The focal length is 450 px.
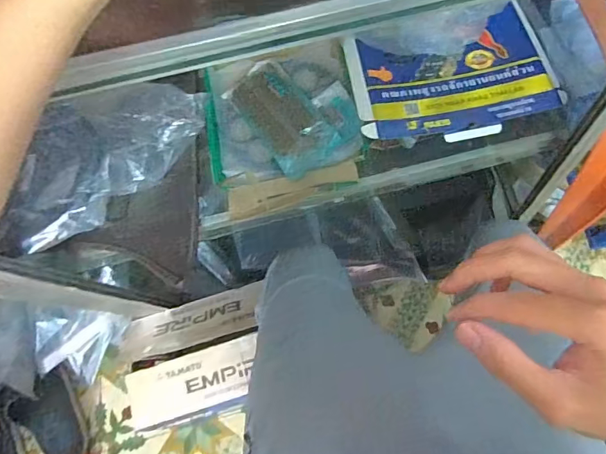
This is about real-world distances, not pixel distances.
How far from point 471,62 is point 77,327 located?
881 millimetres

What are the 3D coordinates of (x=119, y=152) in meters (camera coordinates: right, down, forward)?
(-0.250, -0.112, 0.695)

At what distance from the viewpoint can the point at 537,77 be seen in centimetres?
58.4

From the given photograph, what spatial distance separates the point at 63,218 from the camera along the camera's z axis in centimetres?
65.2

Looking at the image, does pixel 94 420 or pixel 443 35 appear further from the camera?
pixel 94 420

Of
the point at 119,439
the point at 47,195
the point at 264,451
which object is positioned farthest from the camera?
the point at 119,439

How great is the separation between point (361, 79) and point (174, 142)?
0.299 meters

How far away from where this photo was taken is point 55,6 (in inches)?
9.99

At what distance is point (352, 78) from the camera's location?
0.648 metres

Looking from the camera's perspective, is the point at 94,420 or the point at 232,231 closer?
the point at 232,231

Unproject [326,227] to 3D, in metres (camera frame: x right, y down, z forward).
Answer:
(0.056, -0.006, 0.947)

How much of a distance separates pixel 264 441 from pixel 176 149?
425 mm

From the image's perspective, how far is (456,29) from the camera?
614 millimetres

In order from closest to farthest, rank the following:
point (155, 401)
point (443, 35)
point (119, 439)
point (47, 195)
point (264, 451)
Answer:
point (264, 451) → point (443, 35) → point (47, 195) → point (155, 401) → point (119, 439)

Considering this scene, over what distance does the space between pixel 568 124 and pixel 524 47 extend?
139 mm

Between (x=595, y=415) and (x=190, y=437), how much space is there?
94.9 centimetres

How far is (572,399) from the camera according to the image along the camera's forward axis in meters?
0.239

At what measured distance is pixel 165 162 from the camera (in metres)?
0.726

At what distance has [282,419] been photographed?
54.9cm

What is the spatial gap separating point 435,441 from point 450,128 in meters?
0.386

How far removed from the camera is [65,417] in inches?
43.27

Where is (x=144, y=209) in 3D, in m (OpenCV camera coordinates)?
(-0.225, -0.035, 0.739)

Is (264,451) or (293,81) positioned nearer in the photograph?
(264,451)
